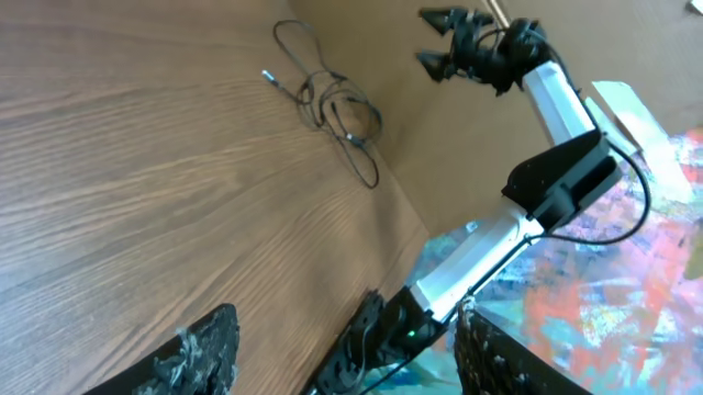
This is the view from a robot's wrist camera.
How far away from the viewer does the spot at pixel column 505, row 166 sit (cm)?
Around 91.6 centimetres.

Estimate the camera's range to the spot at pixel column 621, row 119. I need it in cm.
Maybe 78.4 centimetres.

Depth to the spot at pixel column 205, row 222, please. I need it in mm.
Maybe 501 millimetres.

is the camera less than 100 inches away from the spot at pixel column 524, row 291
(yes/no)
yes

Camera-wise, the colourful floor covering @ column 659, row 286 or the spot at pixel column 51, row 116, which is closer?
Pretty sure it's the spot at pixel column 51, row 116.

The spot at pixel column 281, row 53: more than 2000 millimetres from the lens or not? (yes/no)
no

